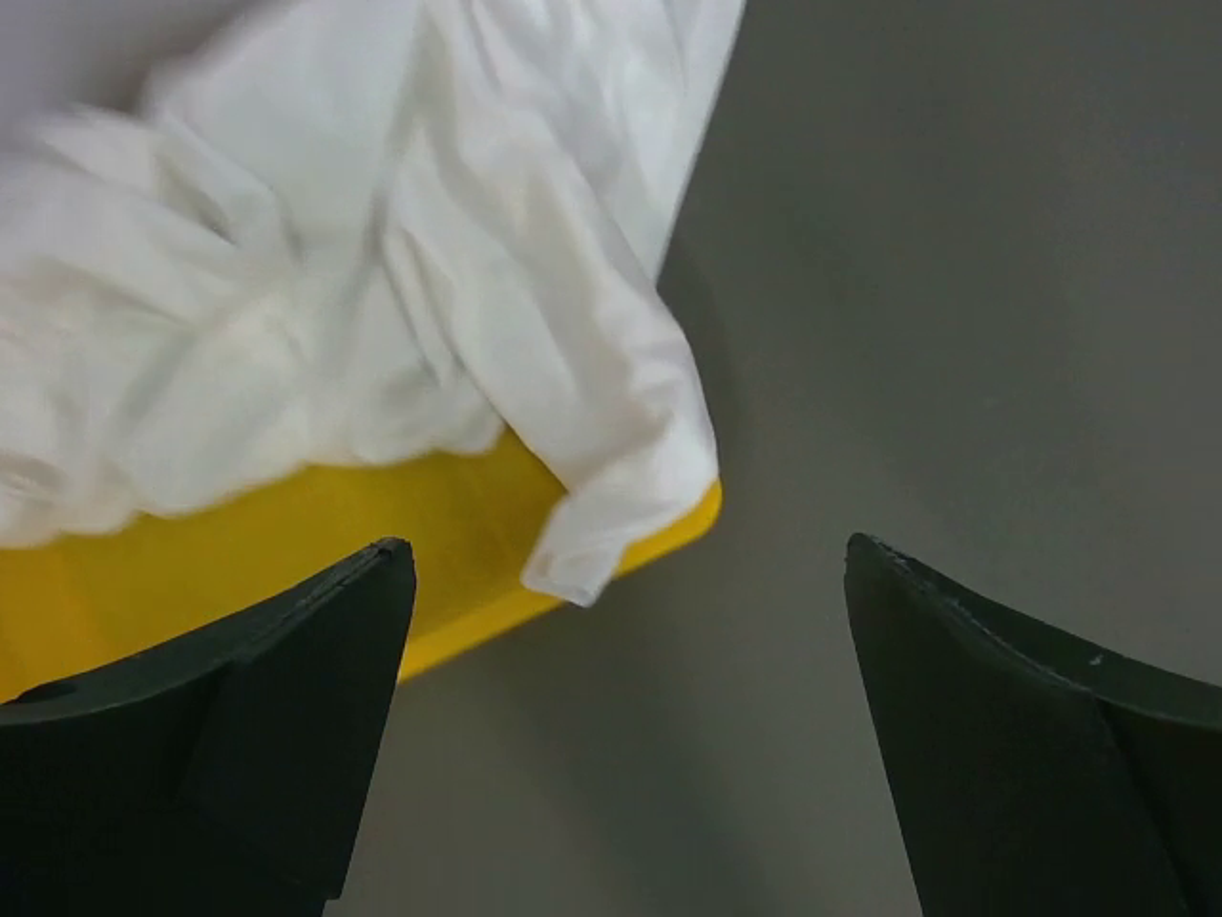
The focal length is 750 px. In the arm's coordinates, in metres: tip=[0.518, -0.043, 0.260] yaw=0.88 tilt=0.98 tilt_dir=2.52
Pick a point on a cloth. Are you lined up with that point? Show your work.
Cloth: at (367, 239)
Going straight down, the gripper lands at: (674, 548)
Error right in the image ≈ -0.137 m
Error up in the image ≈ 0.139 m
Image right, in the arm's axes = (cos(yaw), sin(yaw)) = (cos(0.88), sin(0.88)) = (0.637, 0.771)
Image up, in the arm's axes = (-sin(yaw), cos(yaw)) = (-0.771, 0.637)
Move = error right × image right + error up × image up = -0.137 × (0.637, 0.771) + 0.139 × (-0.771, 0.637) = (-0.194, -0.017) m
Goal = tip + move = (0.518, -0.043) + (-0.194, -0.017) = (0.324, -0.060) m
Length of the move = √((-0.194)² + (-0.017)²) = 0.195 m
Lined up (within 0.02 m)? 0.195 ≥ 0.02, so no
